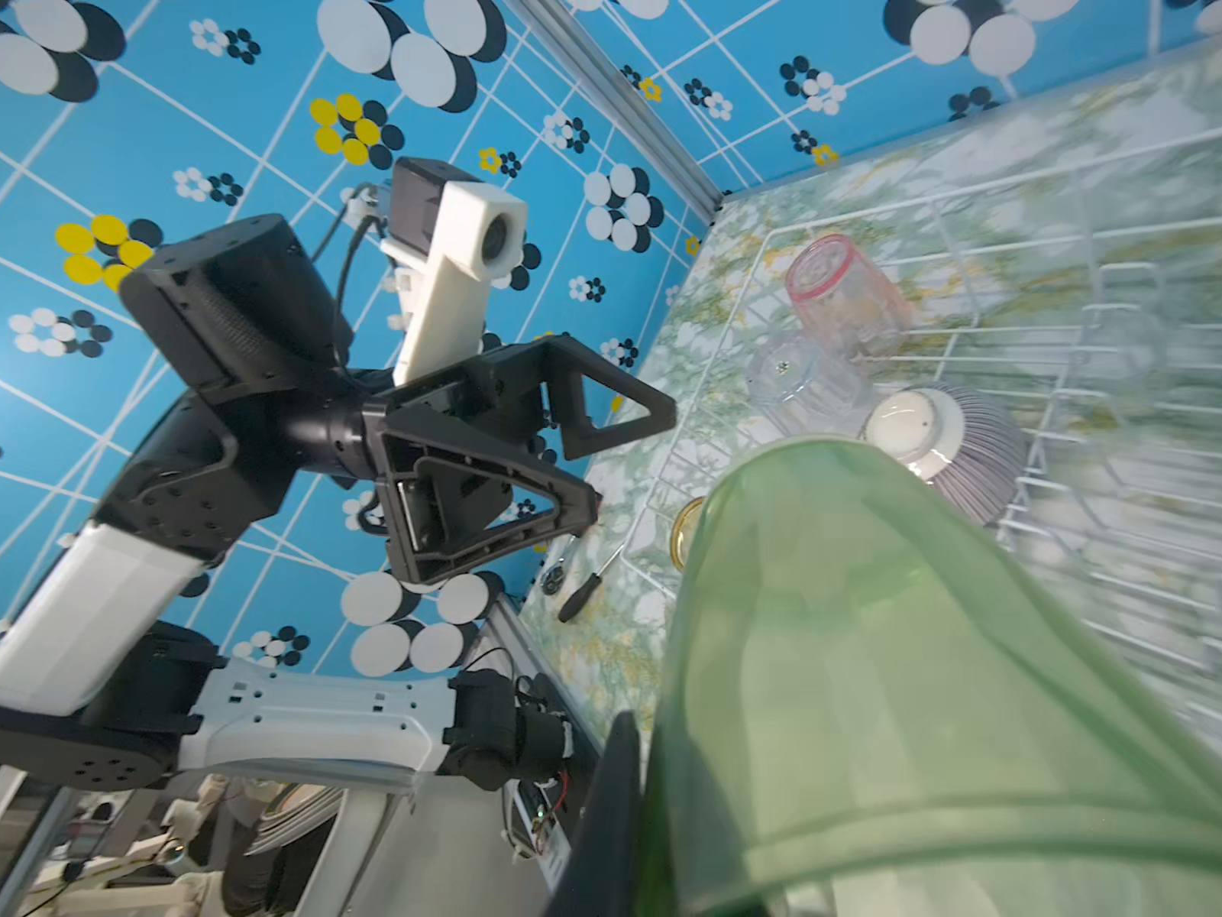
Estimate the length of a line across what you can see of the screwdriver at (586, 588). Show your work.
True size ≈ 12.6 cm
Edge pixels: (560, 621), (622, 543)
Size in the image = √((622 − 560)² + (621 − 543)²) = 100 px
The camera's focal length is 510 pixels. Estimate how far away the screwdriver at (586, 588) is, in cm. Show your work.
Depth = focal length × true size / size in the image = 510 × 12.6 / 100 = 64.3 cm
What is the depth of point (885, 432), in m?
0.353
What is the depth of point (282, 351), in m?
0.231
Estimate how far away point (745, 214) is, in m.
0.779
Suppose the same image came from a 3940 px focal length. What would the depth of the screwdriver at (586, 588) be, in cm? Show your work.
Depth = focal length × true size / size in the image = 3940 × 12.6 / 100 = 496.4 cm
